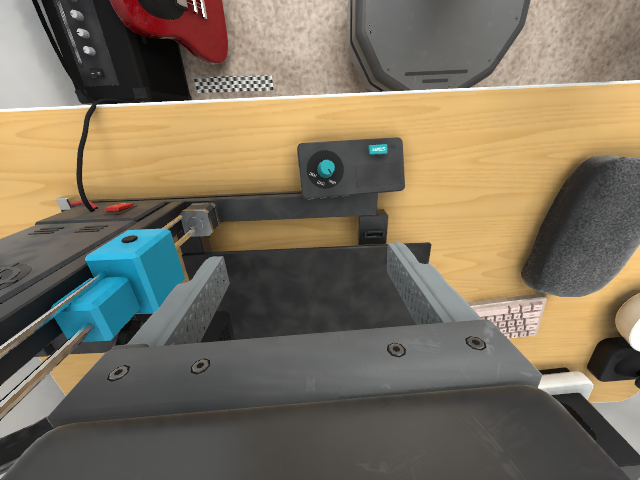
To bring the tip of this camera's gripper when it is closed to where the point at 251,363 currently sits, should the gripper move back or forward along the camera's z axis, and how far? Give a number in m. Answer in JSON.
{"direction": "back", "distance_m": 0.097}

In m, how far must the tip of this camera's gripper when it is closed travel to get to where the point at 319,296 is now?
0.303

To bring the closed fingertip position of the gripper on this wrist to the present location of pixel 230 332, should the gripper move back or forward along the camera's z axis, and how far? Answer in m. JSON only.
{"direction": "forward", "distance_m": 0.206}

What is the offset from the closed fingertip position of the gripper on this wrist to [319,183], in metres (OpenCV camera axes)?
(0.007, -0.102, 0.241)

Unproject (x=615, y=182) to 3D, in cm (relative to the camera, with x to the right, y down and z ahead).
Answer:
(47.4, -9.2, 41.8)

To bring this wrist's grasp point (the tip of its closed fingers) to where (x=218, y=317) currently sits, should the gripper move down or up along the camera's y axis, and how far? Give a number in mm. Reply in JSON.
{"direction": "down", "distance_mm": 90}

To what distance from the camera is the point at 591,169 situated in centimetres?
42.2

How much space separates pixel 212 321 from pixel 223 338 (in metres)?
0.027

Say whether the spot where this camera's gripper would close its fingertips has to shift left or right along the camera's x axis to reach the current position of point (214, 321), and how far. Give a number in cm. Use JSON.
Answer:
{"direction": "left", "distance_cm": 13.2}

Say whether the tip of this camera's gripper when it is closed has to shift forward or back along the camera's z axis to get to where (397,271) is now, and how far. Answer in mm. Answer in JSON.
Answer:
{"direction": "back", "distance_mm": 20}

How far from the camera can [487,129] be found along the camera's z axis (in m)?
0.426

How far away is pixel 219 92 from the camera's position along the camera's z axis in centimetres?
105.7

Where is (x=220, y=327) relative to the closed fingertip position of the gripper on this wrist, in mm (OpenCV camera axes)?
(-121, 99, 175)

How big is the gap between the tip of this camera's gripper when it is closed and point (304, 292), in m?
0.297

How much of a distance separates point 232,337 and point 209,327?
0.051 m

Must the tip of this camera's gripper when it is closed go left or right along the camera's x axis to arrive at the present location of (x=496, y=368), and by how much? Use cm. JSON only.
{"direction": "right", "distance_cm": 4.9}

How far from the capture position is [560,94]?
1.333 feet

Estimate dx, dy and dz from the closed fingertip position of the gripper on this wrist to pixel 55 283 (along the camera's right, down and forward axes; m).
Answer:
(-0.210, 0.021, 0.051)

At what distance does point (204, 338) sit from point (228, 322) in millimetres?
46

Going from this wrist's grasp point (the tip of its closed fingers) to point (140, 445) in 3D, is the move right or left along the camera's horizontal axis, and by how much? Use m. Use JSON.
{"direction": "left", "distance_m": 0.026}
